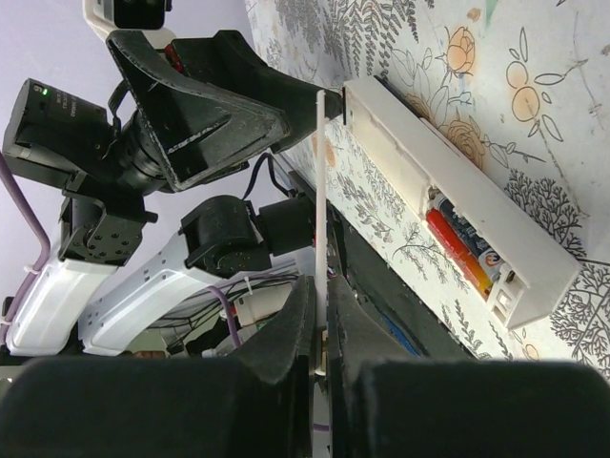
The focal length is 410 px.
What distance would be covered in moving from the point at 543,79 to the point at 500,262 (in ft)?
0.193

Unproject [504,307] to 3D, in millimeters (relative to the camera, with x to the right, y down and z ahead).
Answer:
(68, 27, 137)

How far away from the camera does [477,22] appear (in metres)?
0.144

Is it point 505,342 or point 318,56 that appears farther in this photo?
point 318,56

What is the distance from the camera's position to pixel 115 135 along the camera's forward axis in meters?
0.329

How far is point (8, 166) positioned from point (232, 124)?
19.5cm

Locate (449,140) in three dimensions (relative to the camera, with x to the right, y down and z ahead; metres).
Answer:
(0.065, -0.040, 0.184)

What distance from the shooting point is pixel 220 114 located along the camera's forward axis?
0.248 metres

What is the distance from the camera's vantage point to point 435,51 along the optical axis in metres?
0.174

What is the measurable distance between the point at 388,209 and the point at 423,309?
0.071 m

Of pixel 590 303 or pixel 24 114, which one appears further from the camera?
pixel 24 114

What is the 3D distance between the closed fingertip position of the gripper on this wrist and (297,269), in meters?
0.749

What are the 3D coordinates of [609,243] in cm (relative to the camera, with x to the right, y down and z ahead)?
(9.0, 0.4, 11.6)

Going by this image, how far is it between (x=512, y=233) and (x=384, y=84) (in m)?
0.127

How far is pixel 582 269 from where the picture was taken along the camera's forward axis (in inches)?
5.08

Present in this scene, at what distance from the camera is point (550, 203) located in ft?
0.442

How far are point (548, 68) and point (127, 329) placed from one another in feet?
1.694

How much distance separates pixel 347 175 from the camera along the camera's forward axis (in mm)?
348

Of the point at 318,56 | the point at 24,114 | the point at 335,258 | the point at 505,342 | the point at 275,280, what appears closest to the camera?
the point at 505,342

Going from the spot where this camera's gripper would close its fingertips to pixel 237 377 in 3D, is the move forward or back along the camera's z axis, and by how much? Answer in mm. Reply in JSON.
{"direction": "back", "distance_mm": 115}

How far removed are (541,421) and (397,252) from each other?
0.261 m

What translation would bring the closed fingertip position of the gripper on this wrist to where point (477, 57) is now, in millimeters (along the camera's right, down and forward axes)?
(57, -83, 0)

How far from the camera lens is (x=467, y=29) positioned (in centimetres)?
15.0

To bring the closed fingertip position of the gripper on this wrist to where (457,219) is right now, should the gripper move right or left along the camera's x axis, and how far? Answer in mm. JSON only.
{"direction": "right", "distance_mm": 51}

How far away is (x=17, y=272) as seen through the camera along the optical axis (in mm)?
754

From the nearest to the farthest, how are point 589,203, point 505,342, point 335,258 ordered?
point 589,203 → point 505,342 → point 335,258
